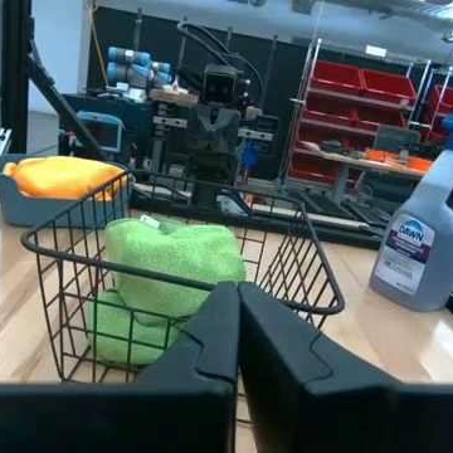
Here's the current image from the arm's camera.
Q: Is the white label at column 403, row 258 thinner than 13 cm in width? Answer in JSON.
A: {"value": true}
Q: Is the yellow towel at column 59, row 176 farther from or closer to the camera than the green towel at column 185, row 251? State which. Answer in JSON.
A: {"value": "farther"}
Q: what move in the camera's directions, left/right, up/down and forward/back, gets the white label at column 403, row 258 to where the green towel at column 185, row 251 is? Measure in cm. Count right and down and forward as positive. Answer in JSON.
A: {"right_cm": -28.3, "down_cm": -2.1, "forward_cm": -19.0}
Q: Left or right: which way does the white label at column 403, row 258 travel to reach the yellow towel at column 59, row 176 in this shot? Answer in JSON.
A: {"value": "left"}
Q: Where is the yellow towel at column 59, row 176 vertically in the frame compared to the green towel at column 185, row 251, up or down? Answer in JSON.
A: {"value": "up"}
